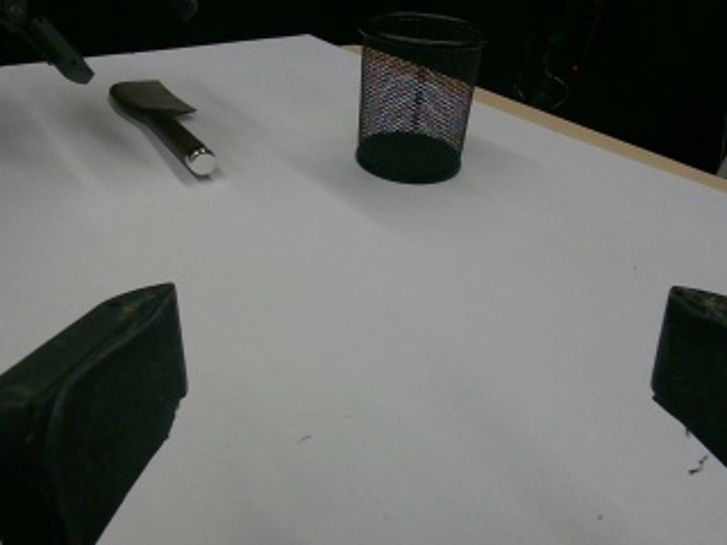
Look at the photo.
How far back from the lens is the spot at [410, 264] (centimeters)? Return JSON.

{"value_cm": 28.1}

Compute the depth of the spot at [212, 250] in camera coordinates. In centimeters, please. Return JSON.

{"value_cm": 28.1}

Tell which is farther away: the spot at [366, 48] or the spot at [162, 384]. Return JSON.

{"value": "spot at [366, 48]"}

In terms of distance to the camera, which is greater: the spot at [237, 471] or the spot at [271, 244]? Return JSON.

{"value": "spot at [271, 244]"}

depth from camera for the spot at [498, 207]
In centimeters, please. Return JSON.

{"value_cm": 33.8}

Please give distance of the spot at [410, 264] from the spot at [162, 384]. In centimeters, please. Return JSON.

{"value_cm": 21.3}

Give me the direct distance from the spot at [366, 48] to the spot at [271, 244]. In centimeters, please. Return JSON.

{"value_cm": 14.7}

